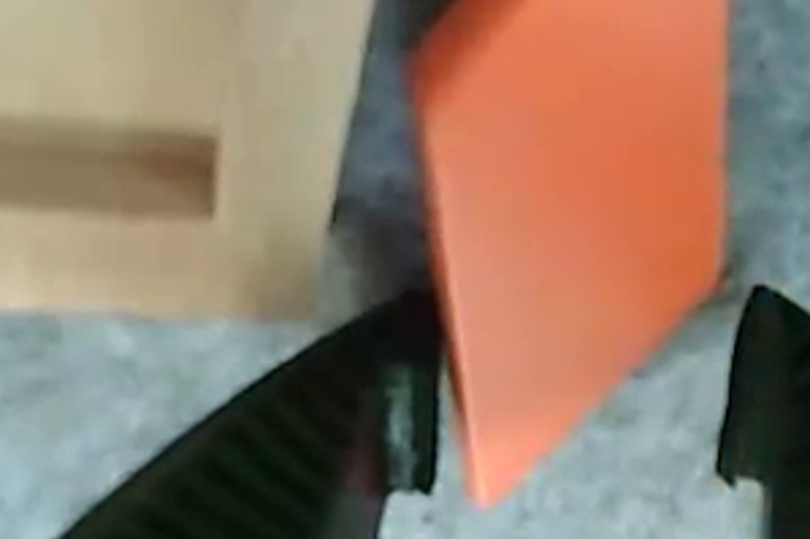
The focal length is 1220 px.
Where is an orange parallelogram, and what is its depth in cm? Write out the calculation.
Pixel: (586, 144)
Edges: (417, 112), (723, 119)
Apparent size = √((723 - 417)² + (119 - 112)²) = 306 px
Real size ≈ 2.6 cm
Depth = focal length · real size / apparent size = 1220 · 2.6 / 306 = 10.4 cm
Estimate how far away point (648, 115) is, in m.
0.102
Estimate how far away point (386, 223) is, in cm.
11.1
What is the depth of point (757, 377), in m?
0.107
